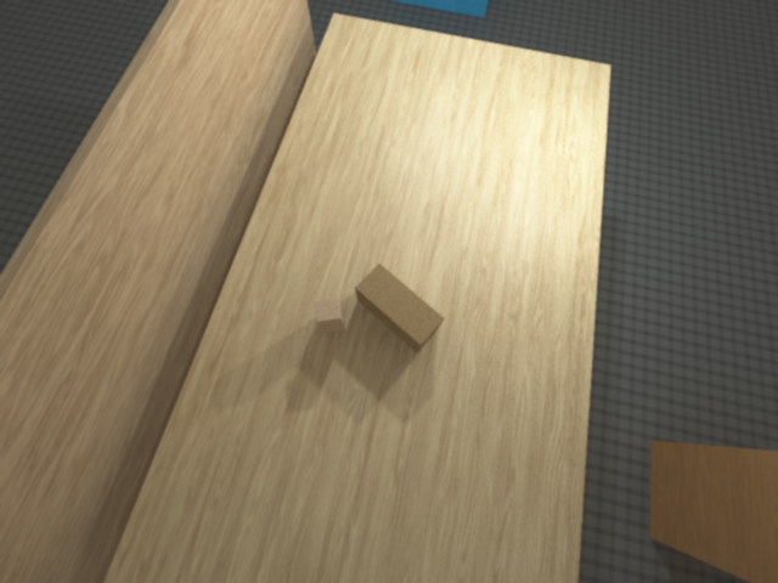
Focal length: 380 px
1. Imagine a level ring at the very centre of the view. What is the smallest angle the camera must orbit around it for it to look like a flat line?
71°
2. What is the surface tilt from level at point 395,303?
0°
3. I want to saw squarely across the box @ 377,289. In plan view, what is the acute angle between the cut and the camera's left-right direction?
51°
